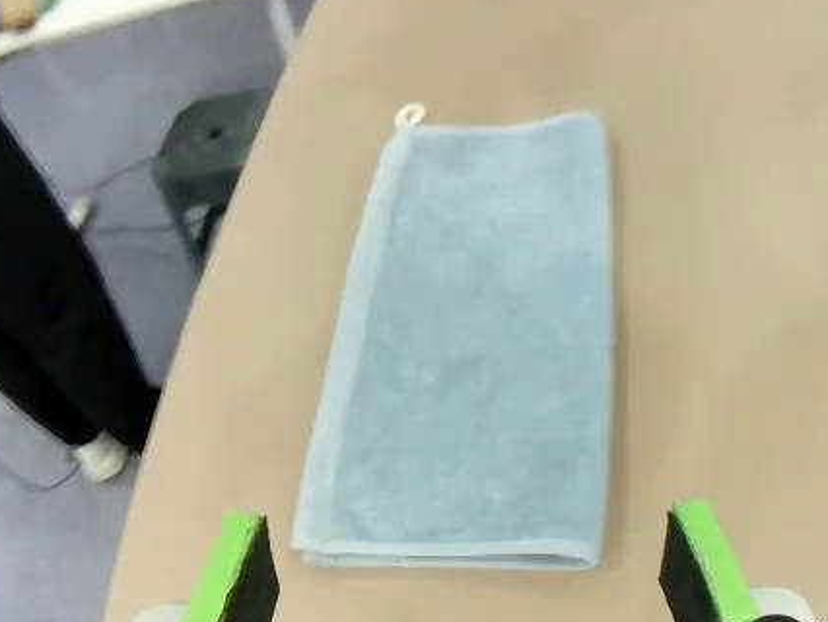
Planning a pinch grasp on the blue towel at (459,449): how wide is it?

180 mm

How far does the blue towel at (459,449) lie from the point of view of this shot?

406 mm

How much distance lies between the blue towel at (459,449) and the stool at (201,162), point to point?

1162 mm

